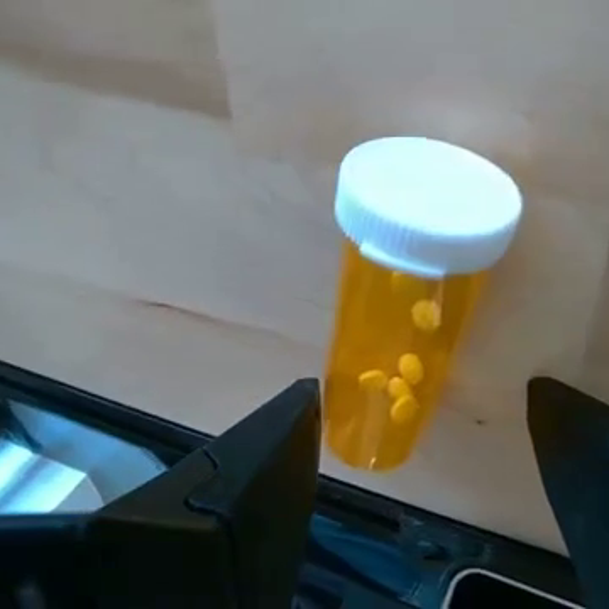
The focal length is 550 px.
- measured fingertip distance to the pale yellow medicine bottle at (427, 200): 47 millimetres.
